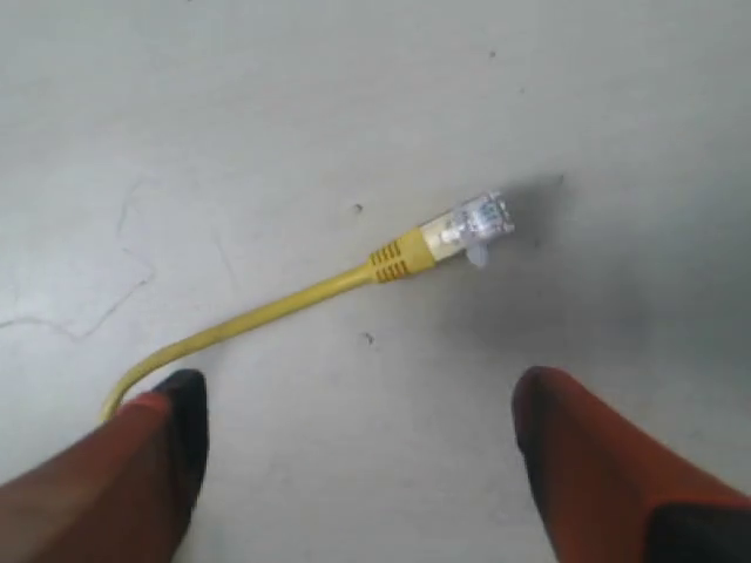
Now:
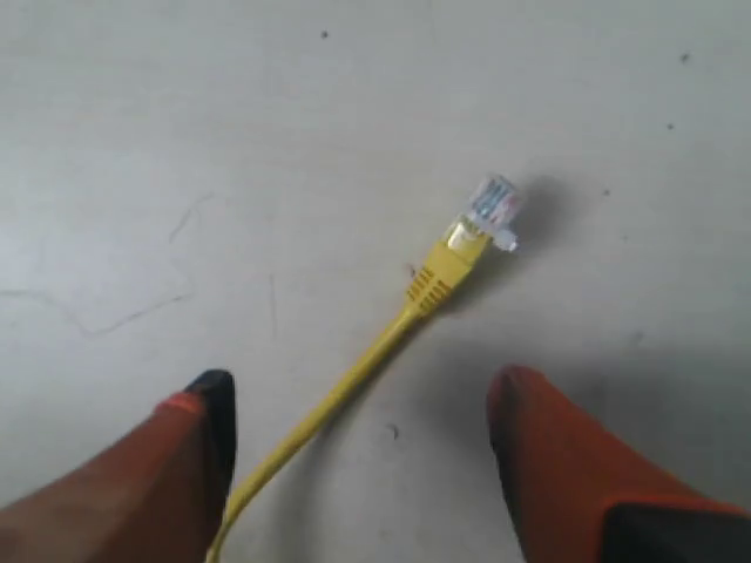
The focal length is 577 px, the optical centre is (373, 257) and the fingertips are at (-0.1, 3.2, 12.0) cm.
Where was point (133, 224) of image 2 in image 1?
[81, 228]
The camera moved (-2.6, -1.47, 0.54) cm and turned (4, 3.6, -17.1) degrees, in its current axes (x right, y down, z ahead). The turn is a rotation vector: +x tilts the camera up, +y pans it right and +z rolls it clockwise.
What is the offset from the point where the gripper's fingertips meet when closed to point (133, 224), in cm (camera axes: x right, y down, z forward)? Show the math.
Same point in image 1: (81, 228)
Lens distortion: small
Corrected for the turn = (81, 228) rotated by (-4, -3.6, 17.1) degrees = (53, 175)
Parallax in x = 53 - 133 = -80 px
Pixels from centre = 53 - 373 = -320 px
Depth = (focal length × move right - pixels from centre × move ahead) / parallax = (577 × (-2.6) - (-320) × 0.54) / (-80) = (-1500.2 - (-172.8)) / (-80) = -1327.4 / (-80) = 16.6 cm
Right of the camera = (x - centre x) × depth / focal length = (133 - 373) × 16.6 / 577 = -6.9 cm
Down from the camera = (y - centre y) × depth / focal length = (224 - 257) × 16.6 / 577 = -0.9 cm
Offset = (right, down, depth) - fingertips = (-6.9, -0.9, 16.6) - (-0.1, 3.2, 12.0) = (-6.8, -4.1, 4.6) cm
Between the fingers? no
